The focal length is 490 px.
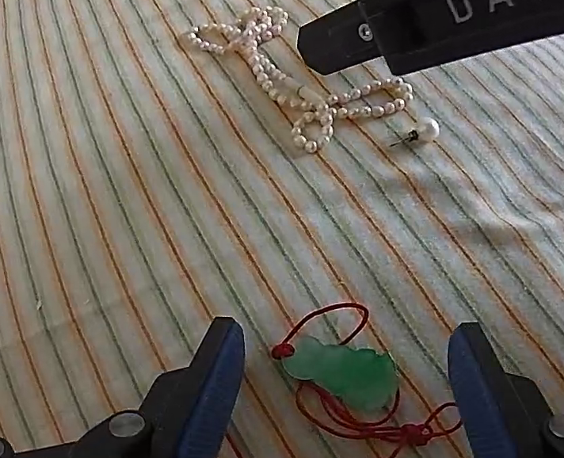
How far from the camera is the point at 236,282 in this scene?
0.143 meters

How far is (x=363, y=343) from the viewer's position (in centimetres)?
13.3

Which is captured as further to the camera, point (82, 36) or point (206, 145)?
point (82, 36)

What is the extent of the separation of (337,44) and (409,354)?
0.300 ft

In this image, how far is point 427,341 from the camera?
0.433ft

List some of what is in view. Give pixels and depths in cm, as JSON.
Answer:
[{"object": "green jade pendant", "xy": [344, 372], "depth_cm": 12.7}, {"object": "striped cloth", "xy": [23, 200], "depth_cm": 16.1}]

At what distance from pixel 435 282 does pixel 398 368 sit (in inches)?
1.14

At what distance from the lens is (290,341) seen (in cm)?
13.4

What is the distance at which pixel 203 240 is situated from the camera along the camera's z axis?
5.90 inches

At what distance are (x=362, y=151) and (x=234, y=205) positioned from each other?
4.7 centimetres

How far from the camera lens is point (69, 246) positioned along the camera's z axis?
151 mm

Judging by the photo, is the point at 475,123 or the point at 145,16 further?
the point at 145,16

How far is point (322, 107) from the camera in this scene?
6.69 inches

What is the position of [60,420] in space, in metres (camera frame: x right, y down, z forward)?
(-0.066, 0.055, 0.125)

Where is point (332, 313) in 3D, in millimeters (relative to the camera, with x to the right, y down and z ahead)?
(14, 24, 137)

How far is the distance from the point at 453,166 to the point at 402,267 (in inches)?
1.69

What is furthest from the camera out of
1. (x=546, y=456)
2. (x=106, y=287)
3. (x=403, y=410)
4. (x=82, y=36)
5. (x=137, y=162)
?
(x=82, y=36)

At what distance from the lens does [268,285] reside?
0.142m
